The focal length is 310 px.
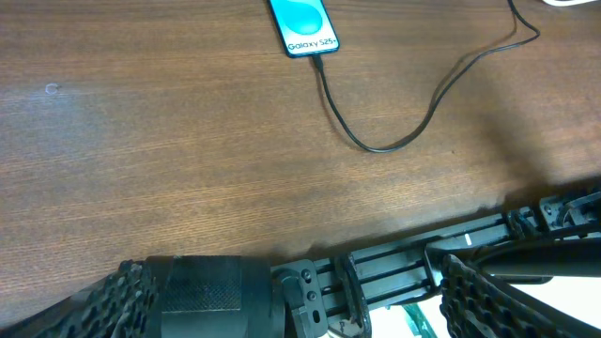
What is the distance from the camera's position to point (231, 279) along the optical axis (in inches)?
6.15

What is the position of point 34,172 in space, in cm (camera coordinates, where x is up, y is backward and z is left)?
(-0.3, -28.7, 25.4)

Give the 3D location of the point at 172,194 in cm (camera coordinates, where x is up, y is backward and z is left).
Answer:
(-2.6, -31.0, 13.1)

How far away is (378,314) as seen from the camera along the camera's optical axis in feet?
1.05

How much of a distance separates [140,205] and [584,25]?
0.80m

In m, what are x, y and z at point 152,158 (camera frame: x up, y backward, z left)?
(0.012, -0.316, 0.155)

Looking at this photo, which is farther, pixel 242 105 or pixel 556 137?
pixel 556 137

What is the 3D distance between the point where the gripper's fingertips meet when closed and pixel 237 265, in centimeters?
7.9

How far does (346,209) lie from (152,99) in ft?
0.82

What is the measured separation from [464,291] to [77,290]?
0.31 meters

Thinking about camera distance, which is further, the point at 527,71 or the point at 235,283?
the point at 527,71

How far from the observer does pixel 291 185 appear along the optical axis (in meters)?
0.34

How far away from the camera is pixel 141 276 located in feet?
0.30

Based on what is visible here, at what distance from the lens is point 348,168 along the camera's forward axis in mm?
364

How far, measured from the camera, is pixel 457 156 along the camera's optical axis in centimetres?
40.8

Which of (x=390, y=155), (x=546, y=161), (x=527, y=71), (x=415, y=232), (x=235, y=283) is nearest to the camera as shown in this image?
(x=235, y=283)

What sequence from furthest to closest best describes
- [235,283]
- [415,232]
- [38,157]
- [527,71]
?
[527,71], [415,232], [38,157], [235,283]

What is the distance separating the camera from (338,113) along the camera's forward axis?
372mm

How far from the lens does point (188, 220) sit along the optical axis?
1.004 ft

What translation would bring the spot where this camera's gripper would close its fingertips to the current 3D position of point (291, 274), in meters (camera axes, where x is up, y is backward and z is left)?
(-0.066, -0.194, 0.008)

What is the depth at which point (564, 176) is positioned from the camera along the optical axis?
443 millimetres

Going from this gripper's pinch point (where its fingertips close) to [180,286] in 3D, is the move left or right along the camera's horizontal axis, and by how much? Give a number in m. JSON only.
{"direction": "left", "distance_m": 0.058}

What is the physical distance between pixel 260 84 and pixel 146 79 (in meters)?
0.13

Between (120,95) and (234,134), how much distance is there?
0.13 m

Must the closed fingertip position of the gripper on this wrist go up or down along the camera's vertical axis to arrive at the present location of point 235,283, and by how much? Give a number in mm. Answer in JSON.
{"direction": "down", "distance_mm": 24}

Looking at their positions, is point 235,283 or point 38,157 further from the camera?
point 38,157

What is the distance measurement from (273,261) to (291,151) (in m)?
0.12
